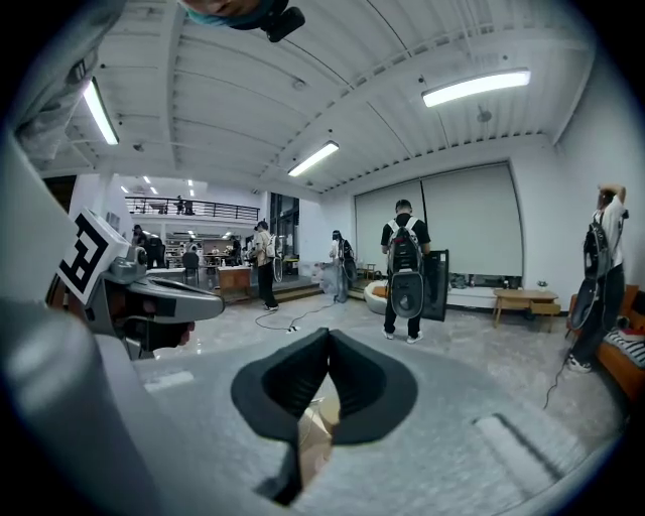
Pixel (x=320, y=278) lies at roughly 4.37m from the camera.
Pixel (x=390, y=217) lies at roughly 3.48m from the camera.
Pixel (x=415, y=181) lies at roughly 2.97m from the camera.
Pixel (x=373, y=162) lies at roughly 3.02m from the camera.
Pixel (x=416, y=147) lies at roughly 2.32m from the camera.
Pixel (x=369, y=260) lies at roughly 3.91m from the camera.
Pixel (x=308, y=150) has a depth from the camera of 2.55m.
